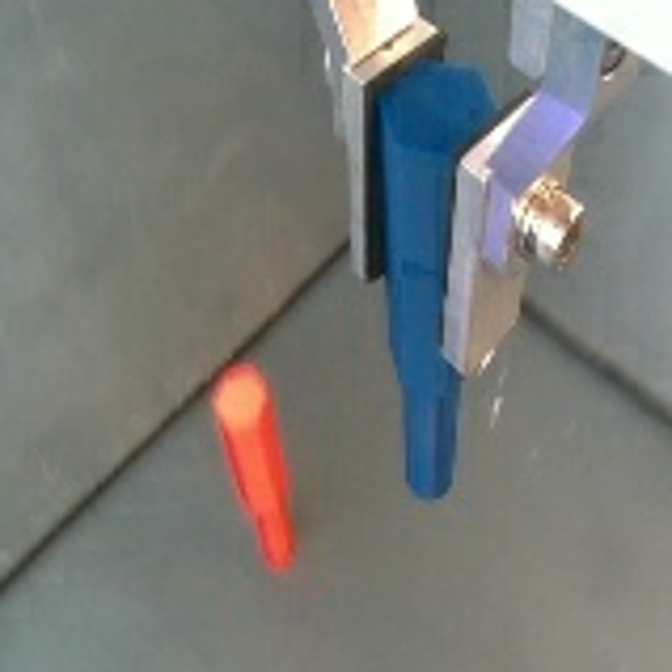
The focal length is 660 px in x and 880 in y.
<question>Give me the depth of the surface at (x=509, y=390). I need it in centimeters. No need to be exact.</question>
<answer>Relative to the camera, the surface at (x=509, y=390) sits at a depth of 39cm.</answer>
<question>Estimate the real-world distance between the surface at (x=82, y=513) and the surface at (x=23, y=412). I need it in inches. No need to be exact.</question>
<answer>Measured point to point, the surface at (x=82, y=513) and the surface at (x=23, y=412) are 2in apart.</answer>
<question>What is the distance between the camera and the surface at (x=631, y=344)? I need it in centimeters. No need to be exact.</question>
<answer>From where the picture was taken, the surface at (x=631, y=344) is about 38cm away.</answer>
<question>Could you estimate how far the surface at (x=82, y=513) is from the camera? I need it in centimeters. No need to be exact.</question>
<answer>The surface at (x=82, y=513) appears at a camera distance of 38cm.</answer>
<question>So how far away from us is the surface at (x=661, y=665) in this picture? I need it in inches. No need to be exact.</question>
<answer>From the lens, the surface at (x=661, y=665) is about 12in away.</answer>
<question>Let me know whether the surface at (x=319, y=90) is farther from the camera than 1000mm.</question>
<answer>no</answer>
